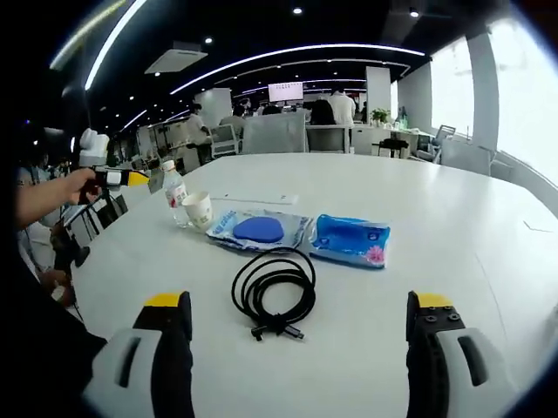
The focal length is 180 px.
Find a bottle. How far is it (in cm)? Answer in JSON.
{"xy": [175, 193], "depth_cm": 39.6}
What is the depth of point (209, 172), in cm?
92.0
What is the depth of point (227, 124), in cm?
279.7
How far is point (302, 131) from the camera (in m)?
1.169
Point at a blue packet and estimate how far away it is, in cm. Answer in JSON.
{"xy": [350, 239], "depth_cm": 31.8}
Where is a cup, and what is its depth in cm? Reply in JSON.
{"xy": [200, 209], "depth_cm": 39.0}
